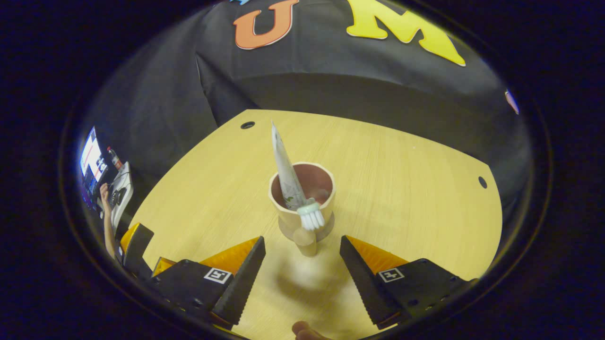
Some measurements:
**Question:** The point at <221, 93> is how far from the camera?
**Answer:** 0.533 metres

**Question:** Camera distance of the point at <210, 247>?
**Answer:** 0.211 metres

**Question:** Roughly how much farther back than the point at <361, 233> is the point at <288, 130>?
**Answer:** 0.227 metres

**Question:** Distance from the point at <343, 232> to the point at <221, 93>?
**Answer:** 0.765 metres

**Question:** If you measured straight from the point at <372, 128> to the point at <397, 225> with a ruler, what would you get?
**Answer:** 0.336 metres

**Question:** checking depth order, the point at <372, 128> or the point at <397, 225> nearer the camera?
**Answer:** The point at <397, 225>

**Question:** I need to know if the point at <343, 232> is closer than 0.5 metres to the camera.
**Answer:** Yes

